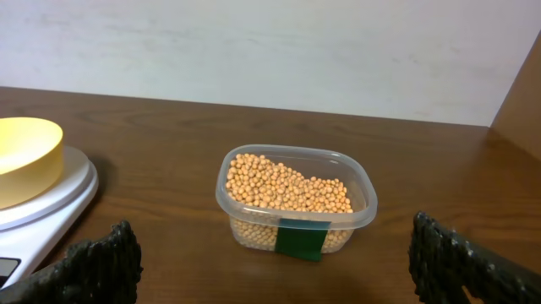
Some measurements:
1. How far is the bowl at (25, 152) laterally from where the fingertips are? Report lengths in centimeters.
Roughly 27.9cm to the left for the bowl at (25, 152).
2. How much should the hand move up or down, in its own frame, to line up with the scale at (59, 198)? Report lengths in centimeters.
In gripper coordinates, the vertical correction needed to align with the scale at (59, 198) is 9.2cm down.
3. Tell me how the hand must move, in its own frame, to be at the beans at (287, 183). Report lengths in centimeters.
The TCP reaches the beans at (287, 183) after a tool-frame translation of 2.0cm to the right, 8.3cm down and 18.0cm forward.
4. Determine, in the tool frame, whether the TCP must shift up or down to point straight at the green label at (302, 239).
In the gripper's own frame, the vertical direction toward the green label at (302, 239) is down.
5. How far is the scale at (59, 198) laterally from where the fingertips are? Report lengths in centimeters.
Roughly 21.7cm to the left for the scale at (59, 198).
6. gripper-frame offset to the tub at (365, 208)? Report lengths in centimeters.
The TCP reaches the tub at (365, 208) after a tool-frame translation of 9.2cm to the right, 8.7cm down and 14.3cm forward.
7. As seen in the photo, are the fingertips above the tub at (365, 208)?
No.
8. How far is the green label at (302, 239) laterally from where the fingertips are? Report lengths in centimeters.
Roughly 3.2cm to the right for the green label at (302, 239).
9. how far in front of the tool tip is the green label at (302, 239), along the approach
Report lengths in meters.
Looks like 0.133m.
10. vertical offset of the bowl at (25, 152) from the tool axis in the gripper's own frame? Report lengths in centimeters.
The TCP, moving up or down in gripper coordinates to center on the bowl at (25, 152), needs to go 6.0cm down.
